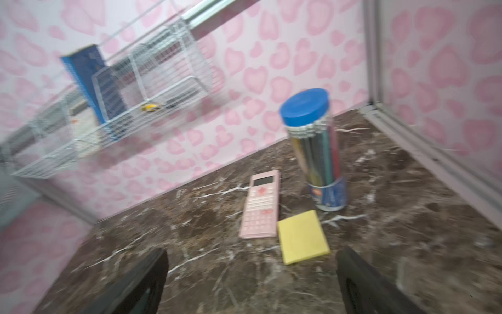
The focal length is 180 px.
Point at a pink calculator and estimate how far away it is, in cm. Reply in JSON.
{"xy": [260, 216], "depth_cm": 37.8}
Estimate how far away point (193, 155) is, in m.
0.64
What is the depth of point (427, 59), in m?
0.34
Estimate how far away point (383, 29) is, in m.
0.41
